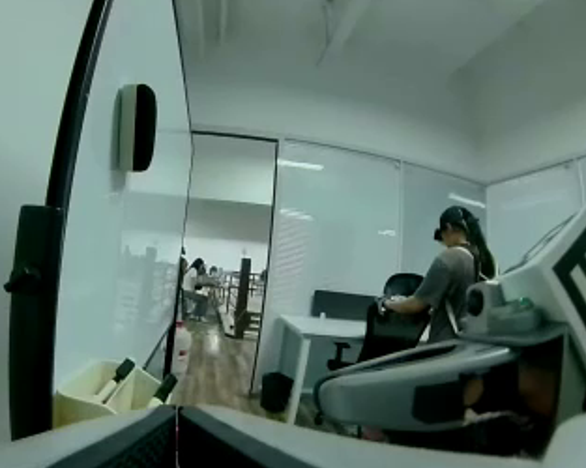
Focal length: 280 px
(1) If I'm looking through this camera, how far away is the spot at [255, 19] (meters)?
Solution: 2.50
(2) I need the depth offset of the spot at [206, 120] relative to the post at [34, 339], please. Report lengths in meters.
Solution: 2.31
(3) Range to the spot at [219, 375] (meters)?
Solution: 2.55
(4) How far away does the spot at [347, 332] sit from the point where this was shot (meters)?
Solution: 2.27
